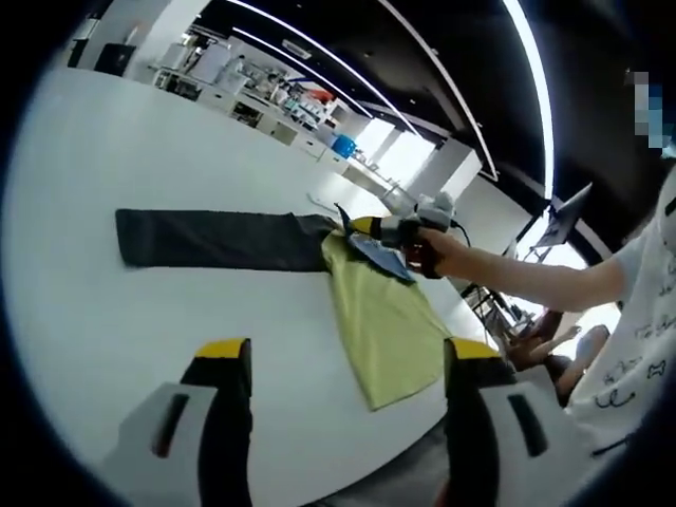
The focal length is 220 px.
Which of these two is further from the camera: the dark rectangular template at pixel (211, 239), the garment at pixel (387, 317)?

The garment.

What's the distance to pixel (456, 117) from the camera position?

3.50 m.

Along the viewing direction, how far away is pixel (351, 205)?

0.84 m.

Which of these is closer to the viewer: pixel (279, 118) or pixel (158, 293)?

Pixel (158, 293).

Judge whether pixel (517, 200) lies more than 2 m away from the camera. Answer yes or no.

Yes.

Pixel (482, 117) and the dark rectangular template at pixel (211, 239): distance?

4.27 m.

pixel (303, 119) further than 10 m from cam
Answer yes or no.

No.

What distance is there between pixel (279, 118) and the garment at pixel (387, 317)?

2.62 m.

